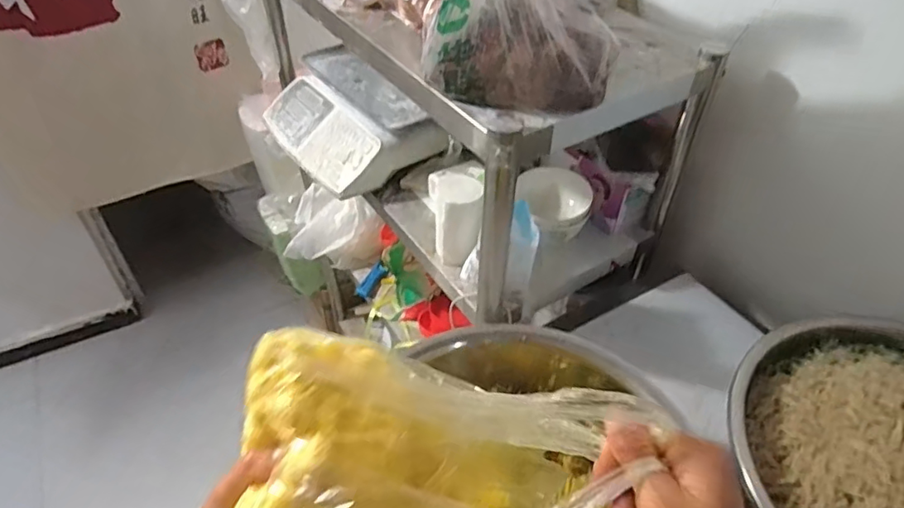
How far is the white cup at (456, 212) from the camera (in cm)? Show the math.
Edge pixels: (451, 168), (451, 267)
Actual size ~ 15.1 cm
Size in pixels = 267 - 168 = 99 px
Focal length ~ 560 px
Distance from the camera = focal length * actual size / size in pixels = 560 * 15.1 / 99 = 85.4 cm
